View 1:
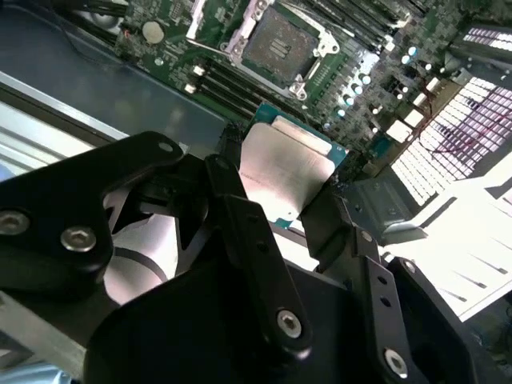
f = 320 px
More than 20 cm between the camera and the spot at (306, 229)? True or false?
false
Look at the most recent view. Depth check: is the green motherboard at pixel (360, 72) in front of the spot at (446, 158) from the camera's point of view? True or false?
false
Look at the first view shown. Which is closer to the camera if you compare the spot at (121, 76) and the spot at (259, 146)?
the spot at (259, 146)
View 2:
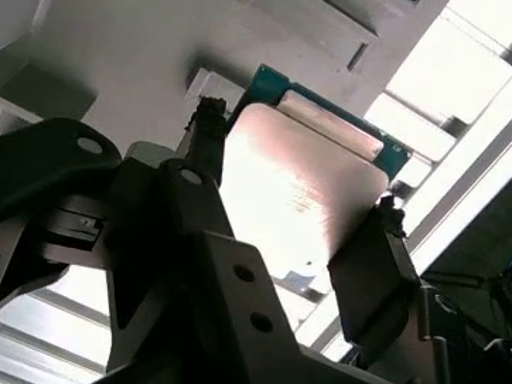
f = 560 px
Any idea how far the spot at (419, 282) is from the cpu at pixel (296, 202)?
3.7 cm
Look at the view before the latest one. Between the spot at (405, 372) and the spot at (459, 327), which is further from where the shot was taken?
the spot at (459, 327)
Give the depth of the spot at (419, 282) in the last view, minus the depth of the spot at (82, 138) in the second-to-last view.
-8.0 cm
